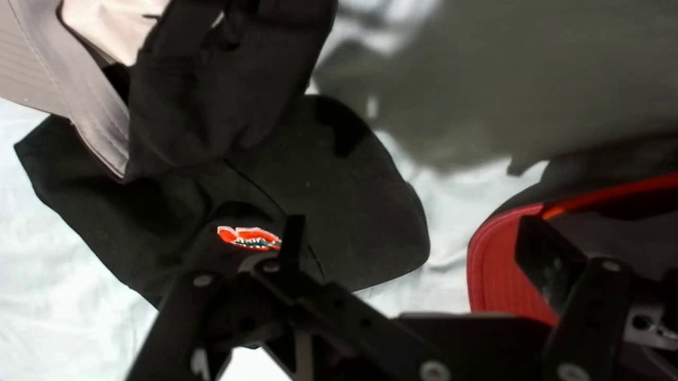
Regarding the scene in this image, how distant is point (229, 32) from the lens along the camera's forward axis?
17.2 centimetres

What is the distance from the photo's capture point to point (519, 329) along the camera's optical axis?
9.2 centimetres

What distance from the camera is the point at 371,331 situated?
0.082 meters

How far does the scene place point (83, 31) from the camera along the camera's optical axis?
214 millimetres

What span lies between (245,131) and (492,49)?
0.132 metres

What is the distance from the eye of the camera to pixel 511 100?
0.191m

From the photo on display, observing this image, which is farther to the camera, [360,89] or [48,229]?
[48,229]

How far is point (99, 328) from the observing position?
0.424 meters

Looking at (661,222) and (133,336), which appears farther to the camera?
(133,336)

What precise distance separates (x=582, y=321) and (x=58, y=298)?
1.607 ft

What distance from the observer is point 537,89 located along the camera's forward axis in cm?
18.5

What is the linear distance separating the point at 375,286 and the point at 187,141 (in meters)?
0.165

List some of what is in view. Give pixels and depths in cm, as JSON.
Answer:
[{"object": "black cap", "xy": [360, 212], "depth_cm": 23.3}]

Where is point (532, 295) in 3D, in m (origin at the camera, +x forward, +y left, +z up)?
(0.233, -0.115, -0.062)

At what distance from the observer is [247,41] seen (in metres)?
0.169

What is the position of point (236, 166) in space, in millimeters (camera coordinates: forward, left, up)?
(239, 64, 15)

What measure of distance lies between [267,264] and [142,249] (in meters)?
0.163

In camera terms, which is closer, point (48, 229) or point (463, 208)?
point (463, 208)
